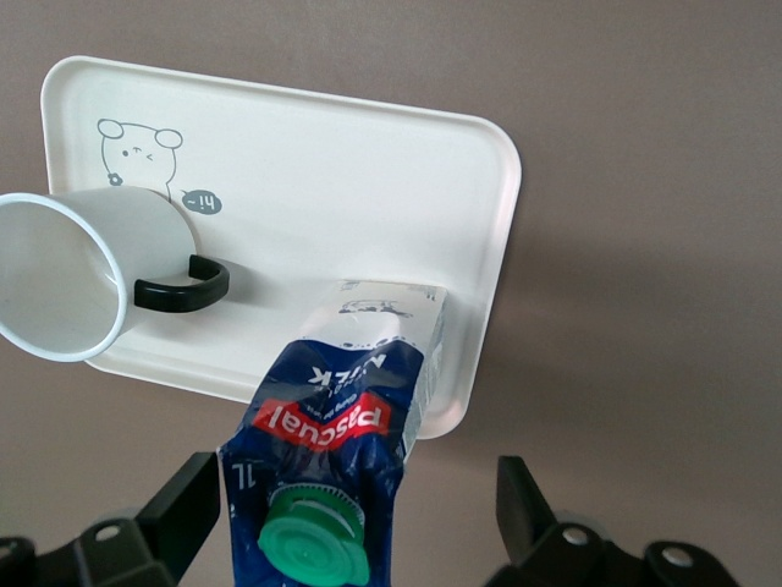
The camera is 300 millimetres above the work surface.
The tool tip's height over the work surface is 166 millimetres.
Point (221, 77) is 0 millimetres above the work surface.
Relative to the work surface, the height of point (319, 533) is 197 millimetres.
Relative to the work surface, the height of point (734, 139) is 0 millimetres.
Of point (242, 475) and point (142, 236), point (142, 236) is lower.
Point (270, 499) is 187 millimetres above the work surface.
